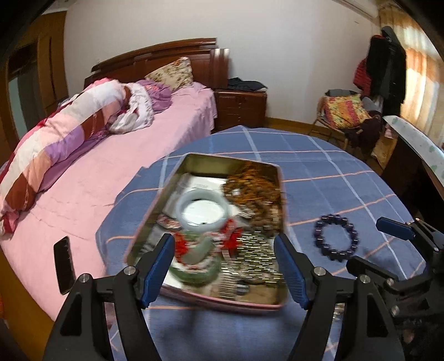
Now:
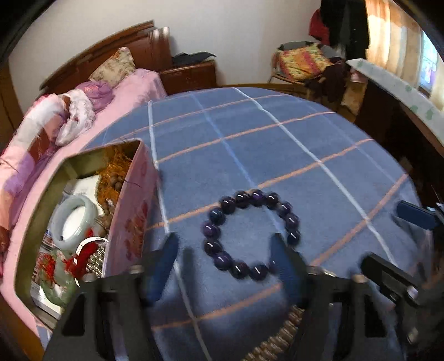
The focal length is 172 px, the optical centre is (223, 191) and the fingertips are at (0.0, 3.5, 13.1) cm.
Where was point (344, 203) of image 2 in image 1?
[376, 231]
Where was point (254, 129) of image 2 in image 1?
[328, 176]
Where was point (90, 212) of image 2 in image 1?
[226, 207]
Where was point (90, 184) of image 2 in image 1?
[210, 183]
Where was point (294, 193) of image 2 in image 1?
[353, 220]
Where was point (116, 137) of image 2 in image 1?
[225, 151]
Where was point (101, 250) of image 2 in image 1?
[247, 237]
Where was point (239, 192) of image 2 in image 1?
[329, 214]
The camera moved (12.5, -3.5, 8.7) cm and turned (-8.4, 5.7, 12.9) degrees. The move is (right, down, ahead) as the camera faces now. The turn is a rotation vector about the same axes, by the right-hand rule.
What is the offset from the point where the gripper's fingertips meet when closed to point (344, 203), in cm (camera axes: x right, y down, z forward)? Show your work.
Same point in image 1: (376, 231)
Lens distortion: noticeable, but triangulation still works here
Without the rotation = (376, 231) rotated by (8.4, -5.7, -12.9) degrees = (349, 173)
Disparity in y = 173 - 203 = -30 px
Pixels from centre = 173 - 191 = -18 px
Depth = (focal length * move down - pixels from centre * move ahead) / disparity = (172 * (-3.5) - (-18) * 8.7) / (-30) = (-602 - (-156.6)) / (-30) = -445.4 / (-30) = 14.8 cm
Right of the camera ≈ 12.8 cm
Down from the camera ≈ 1.3 cm
Offset = (right, down, depth) - fingertips = (12.8, 1.3, 14.8) - (0.0, 3.5, 13.1) = (12.8, -2.2, 1.7) cm
Would the fingertips close on that exact spot? no
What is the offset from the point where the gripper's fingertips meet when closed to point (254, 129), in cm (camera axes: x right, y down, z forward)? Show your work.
Same point in image 1: (328, 176)
Lens distortion: too large to triangulate
Depth ≈ 22.5 cm
Right of the camera ≈ 4.2 cm
Down from the camera ≈ -8.6 cm
Offset = (right, down, depth) - fingertips = (4.2, -8.6, 22.5) - (0.0, 3.5, 13.1) = (4.2, -12.1, 9.4) cm
Would the fingertips close on that exact spot? no
